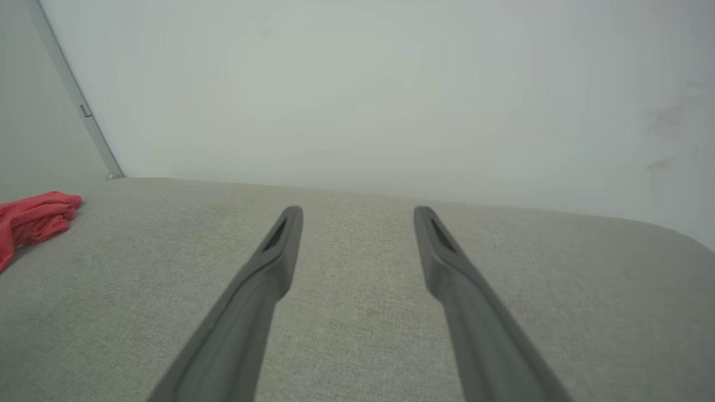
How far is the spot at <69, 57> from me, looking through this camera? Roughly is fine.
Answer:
73 cm.
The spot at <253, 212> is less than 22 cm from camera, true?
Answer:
No.
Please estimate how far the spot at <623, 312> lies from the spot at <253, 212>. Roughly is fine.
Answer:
45 cm.
